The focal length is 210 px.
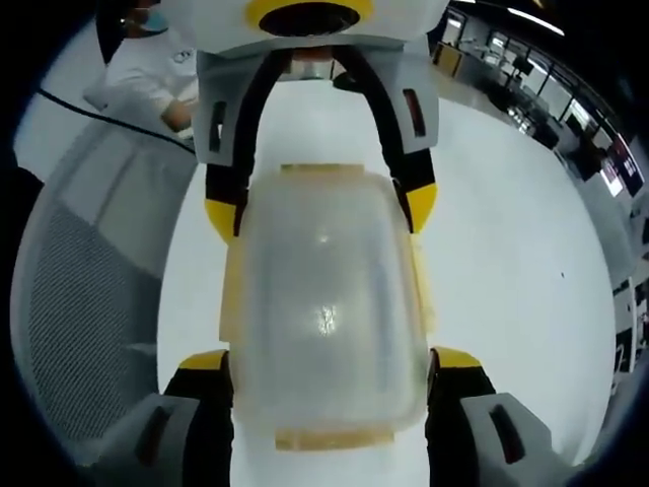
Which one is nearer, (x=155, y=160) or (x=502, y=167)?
(x=155, y=160)

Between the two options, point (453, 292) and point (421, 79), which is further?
point (453, 292)

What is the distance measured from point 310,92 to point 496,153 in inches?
16.02

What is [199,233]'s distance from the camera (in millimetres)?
204

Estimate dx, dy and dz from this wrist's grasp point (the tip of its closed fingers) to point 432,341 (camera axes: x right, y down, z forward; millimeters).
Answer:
(86, 28, 41)

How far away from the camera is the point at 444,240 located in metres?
0.213

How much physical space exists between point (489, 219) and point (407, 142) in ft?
0.751

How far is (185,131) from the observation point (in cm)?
41.3

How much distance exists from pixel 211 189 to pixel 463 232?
25.7 cm

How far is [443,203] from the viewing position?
0.236 m

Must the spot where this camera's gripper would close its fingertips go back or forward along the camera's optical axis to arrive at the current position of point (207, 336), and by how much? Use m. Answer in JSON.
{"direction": "forward", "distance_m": 0.035}

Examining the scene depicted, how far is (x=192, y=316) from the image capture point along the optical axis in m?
0.169

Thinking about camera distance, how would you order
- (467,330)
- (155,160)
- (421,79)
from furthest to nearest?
(155,160), (467,330), (421,79)

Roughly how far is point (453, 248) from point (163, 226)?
0.346 m

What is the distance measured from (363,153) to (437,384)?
268 mm

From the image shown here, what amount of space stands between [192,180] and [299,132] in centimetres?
16.7

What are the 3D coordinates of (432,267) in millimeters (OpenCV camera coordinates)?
(107, 17, 199)

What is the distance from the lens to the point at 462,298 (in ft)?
0.611

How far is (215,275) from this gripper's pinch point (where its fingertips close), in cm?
13.6

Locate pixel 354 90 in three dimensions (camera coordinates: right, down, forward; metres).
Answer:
(0.056, -0.329, 0.352)

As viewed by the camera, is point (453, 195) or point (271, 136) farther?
point (271, 136)

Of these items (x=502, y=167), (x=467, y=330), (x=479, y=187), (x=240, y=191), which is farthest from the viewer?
(x=502, y=167)

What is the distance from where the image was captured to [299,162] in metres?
0.251

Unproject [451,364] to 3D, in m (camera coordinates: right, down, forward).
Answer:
(0.059, 0.054, 0.079)

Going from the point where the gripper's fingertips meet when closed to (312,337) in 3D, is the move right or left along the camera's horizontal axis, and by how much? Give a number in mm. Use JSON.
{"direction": "left", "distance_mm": 21}

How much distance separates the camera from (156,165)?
0.198 metres

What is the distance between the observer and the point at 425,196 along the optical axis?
11.7cm
